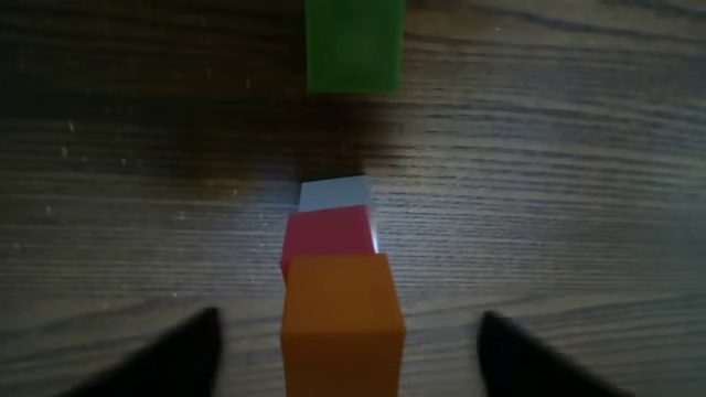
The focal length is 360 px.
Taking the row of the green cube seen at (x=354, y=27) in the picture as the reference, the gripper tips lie below it.
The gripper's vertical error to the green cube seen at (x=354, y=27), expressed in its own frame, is 0.074 m up.
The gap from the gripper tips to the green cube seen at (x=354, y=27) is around 0.080 m.
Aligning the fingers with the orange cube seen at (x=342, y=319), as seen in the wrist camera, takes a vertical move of 0.017 m up.
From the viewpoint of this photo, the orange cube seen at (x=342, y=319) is 0.078 m away.
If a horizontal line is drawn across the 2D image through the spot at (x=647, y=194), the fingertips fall below it.
